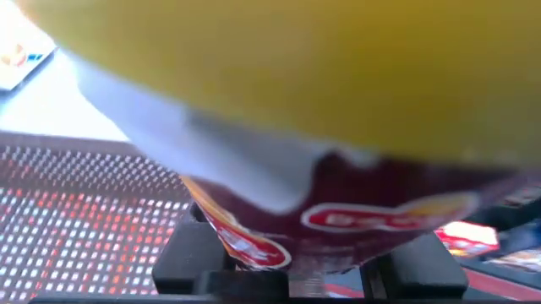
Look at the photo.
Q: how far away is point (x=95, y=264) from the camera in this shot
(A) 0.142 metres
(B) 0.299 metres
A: B
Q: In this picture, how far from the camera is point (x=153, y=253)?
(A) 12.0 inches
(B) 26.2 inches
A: A
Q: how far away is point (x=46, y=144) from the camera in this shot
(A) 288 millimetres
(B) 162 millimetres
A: A
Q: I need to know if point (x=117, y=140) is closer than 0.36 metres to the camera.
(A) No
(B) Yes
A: B
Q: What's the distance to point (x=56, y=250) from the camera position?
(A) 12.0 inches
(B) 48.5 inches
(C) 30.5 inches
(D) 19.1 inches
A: A
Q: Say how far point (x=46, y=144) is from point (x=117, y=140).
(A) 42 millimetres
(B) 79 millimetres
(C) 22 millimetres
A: B
